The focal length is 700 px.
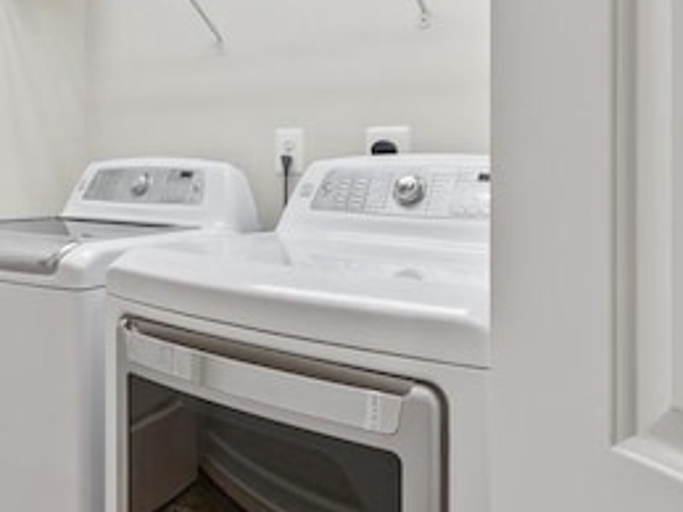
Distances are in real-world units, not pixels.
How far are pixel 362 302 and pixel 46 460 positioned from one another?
0.78 meters

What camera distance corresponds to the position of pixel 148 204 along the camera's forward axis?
194 centimetres

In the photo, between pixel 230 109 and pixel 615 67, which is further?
pixel 230 109

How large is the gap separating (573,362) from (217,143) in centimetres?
171

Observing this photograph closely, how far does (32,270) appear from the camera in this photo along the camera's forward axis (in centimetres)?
128

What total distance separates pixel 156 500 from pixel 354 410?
0.46 meters

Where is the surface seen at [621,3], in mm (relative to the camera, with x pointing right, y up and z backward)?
(181, 173, -511)

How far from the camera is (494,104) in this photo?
0.61 meters

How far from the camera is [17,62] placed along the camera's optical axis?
2095 mm

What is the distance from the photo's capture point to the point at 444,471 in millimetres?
911

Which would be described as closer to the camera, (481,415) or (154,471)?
(481,415)

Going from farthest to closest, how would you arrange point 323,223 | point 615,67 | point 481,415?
1. point 323,223
2. point 481,415
3. point 615,67

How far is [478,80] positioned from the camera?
176cm

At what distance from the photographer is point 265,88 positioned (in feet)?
6.76

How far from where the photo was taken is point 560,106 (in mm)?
558

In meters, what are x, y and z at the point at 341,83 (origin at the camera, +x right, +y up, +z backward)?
(-0.01, 0.48, -1.95)

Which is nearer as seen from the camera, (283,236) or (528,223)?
(528,223)

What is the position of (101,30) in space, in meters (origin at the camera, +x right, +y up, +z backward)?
(-0.86, 0.81, -2.34)

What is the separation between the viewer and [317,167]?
5.73ft

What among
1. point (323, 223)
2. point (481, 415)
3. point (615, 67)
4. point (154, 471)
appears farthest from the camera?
point (323, 223)

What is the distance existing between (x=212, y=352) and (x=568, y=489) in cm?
56

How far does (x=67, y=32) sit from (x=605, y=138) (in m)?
2.22

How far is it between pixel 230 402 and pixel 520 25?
67cm
